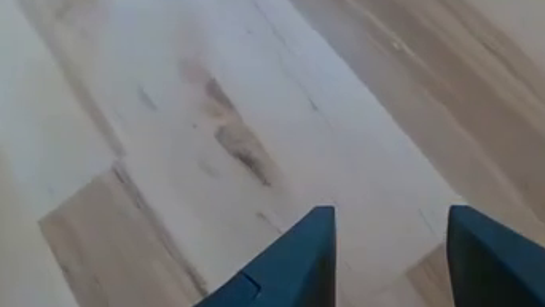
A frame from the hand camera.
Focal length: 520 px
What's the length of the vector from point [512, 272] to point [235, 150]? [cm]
14.2 centimetres.
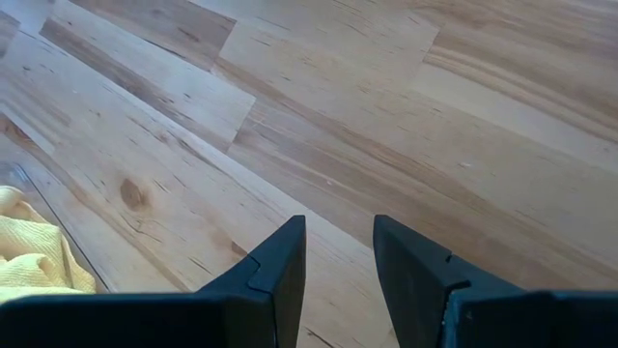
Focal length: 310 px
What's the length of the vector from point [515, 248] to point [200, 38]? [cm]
25.0 centimetres.
